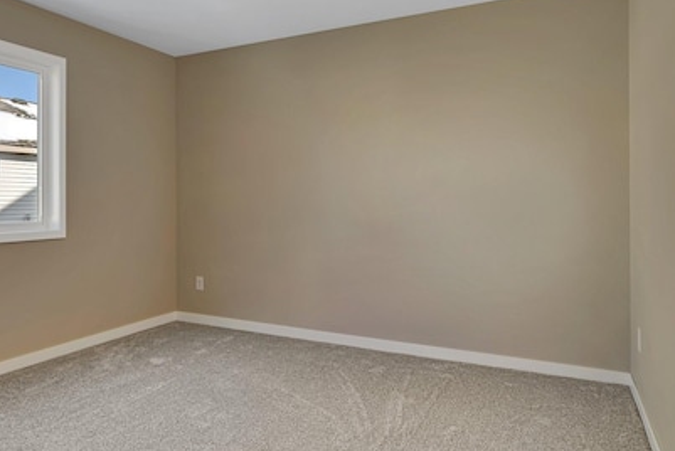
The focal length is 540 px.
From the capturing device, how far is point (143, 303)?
466 centimetres

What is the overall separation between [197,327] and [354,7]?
302cm

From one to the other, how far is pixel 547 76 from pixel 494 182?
30.6 inches

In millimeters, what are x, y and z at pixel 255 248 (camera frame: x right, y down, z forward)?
(-741, 195, 4723)

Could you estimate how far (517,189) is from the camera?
12.6 ft

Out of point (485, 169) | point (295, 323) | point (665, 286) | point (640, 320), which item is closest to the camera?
point (665, 286)

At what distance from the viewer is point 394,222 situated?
4194 millimetres

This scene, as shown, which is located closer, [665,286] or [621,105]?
[665,286]

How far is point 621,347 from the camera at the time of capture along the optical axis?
3.68 m

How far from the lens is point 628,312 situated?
11.9 ft

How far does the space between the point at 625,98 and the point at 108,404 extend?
360cm

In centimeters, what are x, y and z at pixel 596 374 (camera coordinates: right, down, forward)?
(161, 92, 374)

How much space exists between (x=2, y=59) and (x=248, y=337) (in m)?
2.84

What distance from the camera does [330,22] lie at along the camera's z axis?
163 inches

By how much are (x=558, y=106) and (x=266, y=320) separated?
9.19 feet

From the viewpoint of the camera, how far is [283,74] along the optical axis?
14.8 feet

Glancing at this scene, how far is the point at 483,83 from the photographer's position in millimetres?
3870

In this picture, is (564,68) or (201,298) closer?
(564,68)

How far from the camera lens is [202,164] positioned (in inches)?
193

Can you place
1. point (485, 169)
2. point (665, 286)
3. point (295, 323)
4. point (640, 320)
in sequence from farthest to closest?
point (295, 323) → point (485, 169) → point (640, 320) → point (665, 286)

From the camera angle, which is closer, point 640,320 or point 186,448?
point 186,448

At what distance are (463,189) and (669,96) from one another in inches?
71.0

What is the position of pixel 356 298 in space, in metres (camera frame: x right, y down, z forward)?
(0.13, 0.57, 4.36)
